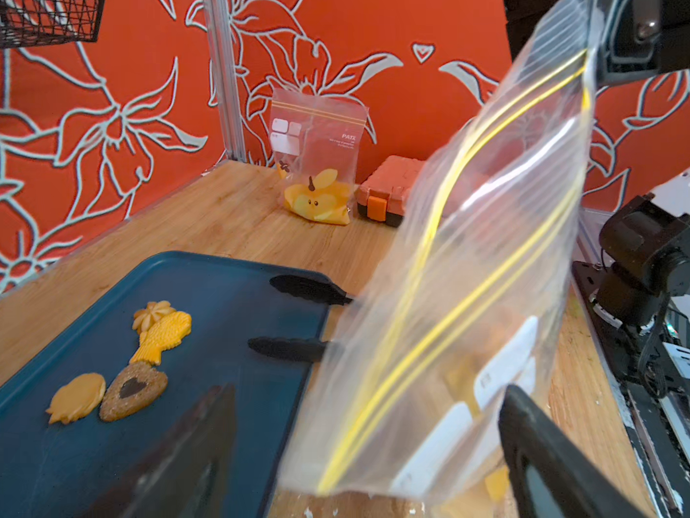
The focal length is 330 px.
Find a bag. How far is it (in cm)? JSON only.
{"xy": [316, 131], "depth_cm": 53.2}
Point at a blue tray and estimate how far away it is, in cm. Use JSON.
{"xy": [10, 465], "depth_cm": 25.8}
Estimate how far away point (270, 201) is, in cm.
63.4
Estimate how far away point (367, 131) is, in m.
0.75
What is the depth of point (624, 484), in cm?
27.7
